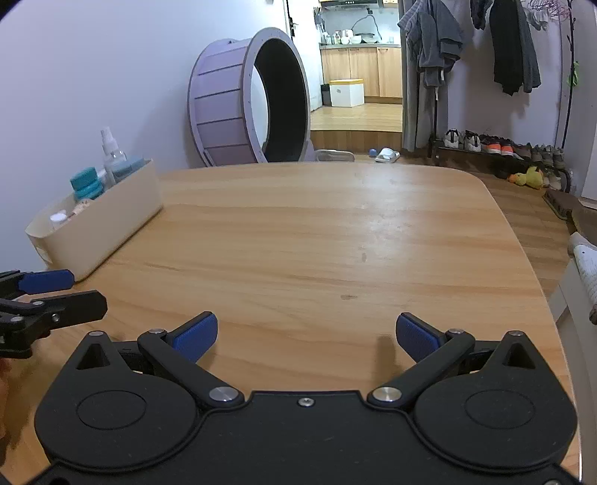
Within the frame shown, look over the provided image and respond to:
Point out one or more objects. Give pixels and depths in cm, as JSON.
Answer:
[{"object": "wooden table", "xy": [317, 231], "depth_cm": 26.5}, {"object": "purple cat wheel", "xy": [246, 101], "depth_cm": 91.8}]

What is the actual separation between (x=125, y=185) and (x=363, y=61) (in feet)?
11.22

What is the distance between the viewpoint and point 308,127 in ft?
5.27

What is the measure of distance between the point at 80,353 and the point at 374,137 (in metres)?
2.11

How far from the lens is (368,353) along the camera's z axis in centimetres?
15.6

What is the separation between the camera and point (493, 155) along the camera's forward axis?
1384 millimetres

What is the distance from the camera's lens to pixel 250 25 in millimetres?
1412

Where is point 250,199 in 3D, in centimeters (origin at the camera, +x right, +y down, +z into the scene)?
(-7.0, -6.1, 34.1)

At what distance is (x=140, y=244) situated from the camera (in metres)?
0.29

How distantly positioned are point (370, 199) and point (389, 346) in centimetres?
19.0

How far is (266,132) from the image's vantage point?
1673 mm

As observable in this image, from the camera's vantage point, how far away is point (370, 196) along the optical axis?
1.024 ft

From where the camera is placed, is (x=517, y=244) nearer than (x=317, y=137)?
Yes

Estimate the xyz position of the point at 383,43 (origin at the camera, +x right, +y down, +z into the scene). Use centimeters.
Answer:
(93.3, -245.3, 258.7)

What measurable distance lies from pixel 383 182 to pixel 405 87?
1.69 metres

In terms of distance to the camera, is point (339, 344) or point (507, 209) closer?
point (339, 344)

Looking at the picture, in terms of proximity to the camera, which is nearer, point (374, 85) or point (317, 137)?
point (317, 137)

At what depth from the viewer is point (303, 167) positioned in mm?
406
